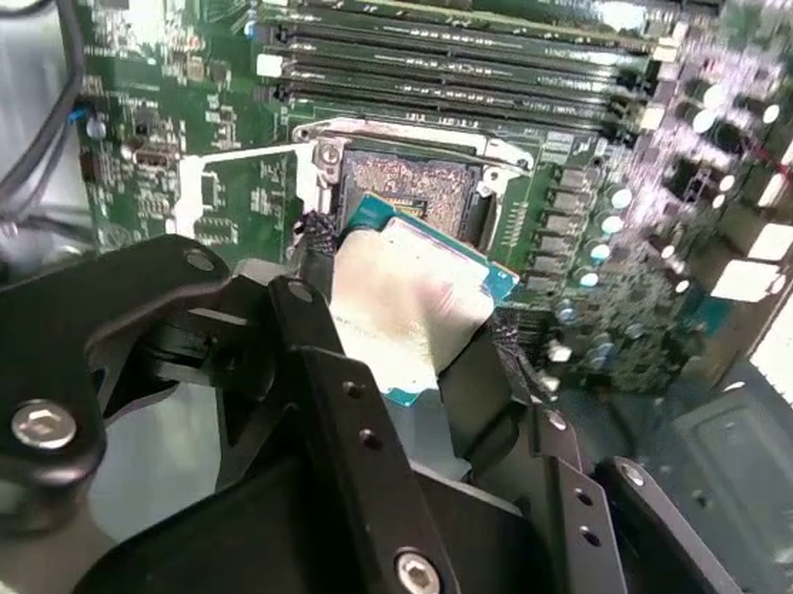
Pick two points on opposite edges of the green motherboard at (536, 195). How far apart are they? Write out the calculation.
Real size ≈ 30.2 cm
Opposite edges: (89, 195), (788, 195)
Apparent size = 788 − 89 = 699 px
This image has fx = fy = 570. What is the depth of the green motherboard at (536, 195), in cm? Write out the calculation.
Depth = focal length × real size / apparent size = 570 × 30.2 / 699 = 24.6 cm
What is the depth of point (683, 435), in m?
0.256
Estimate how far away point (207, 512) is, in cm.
6.5
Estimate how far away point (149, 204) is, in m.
0.258
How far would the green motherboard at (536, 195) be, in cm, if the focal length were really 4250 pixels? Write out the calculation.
Depth = focal length × real size / apparent size = 4250 × 30.2 / 699 = 183.6 cm
